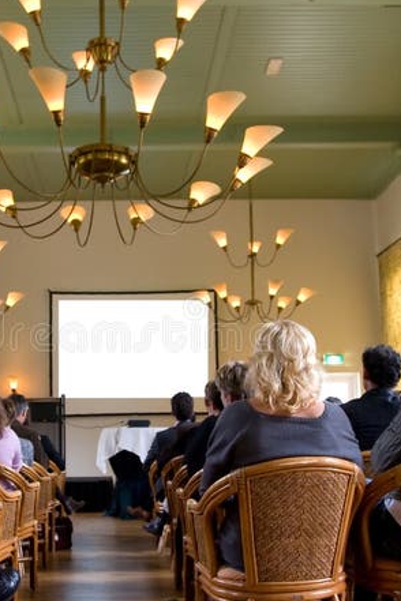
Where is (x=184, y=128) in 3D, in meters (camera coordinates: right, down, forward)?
(-0.18, -1.82, 8.49)

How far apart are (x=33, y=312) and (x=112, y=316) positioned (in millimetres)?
1104

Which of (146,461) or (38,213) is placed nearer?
(146,461)

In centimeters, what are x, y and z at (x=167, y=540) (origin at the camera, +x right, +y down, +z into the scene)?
(-24, 174, 569)

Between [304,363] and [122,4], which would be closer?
[304,363]

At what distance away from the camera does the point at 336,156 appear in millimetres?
9865

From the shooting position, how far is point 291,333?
8.37 ft

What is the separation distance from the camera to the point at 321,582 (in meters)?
2.40

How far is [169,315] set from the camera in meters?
11.1

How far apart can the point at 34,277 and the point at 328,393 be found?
4315 millimetres

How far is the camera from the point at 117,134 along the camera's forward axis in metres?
8.50

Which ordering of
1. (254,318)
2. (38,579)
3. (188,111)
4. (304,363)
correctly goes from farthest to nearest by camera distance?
1. (254,318)
2. (188,111)
3. (38,579)
4. (304,363)

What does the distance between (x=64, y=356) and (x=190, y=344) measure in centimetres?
175

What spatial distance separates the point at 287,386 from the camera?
2469 millimetres

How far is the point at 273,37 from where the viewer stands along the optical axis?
6756 millimetres

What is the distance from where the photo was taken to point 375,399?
3.71m

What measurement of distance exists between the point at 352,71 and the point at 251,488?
5928mm

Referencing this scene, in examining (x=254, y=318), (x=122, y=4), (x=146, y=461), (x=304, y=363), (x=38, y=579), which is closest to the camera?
(x=304, y=363)

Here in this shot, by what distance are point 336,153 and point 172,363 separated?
353 centimetres

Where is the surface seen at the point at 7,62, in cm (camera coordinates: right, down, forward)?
(-169, -208, 688)

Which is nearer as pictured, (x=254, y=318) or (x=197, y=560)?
(x=197, y=560)

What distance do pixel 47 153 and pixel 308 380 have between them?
723cm

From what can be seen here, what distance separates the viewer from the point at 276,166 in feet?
33.2
